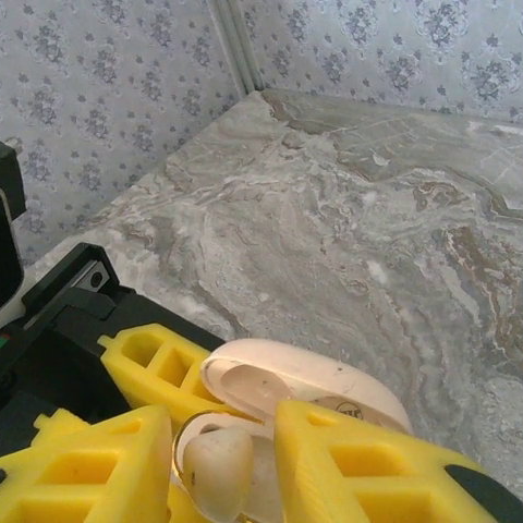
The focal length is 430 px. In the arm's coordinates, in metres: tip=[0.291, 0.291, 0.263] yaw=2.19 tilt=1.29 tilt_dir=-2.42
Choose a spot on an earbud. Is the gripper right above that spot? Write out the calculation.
Earbud: pixel (217, 474)
Spot straight below the gripper: (236, 437)
Offset right in the image ≈ -0.004 m
Offset up in the image ≈ -0.008 m
Image right, in the arm's axes = (cos(yaw), sin(yaw)) = (cos(2.19), sin(2.19)) = (-0.580, 0.814)
Image up, in the arm's axes = (-sin(yaw), cos(yaw)) = (-0.814, -0.580)
Move = offset right × image right + offset up × image up = -0.004 × (-0.580, 0.814) + (-0.008) × (-0.814, -0.580) = (0.009, 0.001) m
Goal = tip + move = (0.291, 0.291) + (0.009, 0.001) = (0.300, 0.292) m
Length of the move = √(0.009² + 0.001²) = 0.009 m
Lined up (within 0.02 m)? 0.009 < 0.02, so yes
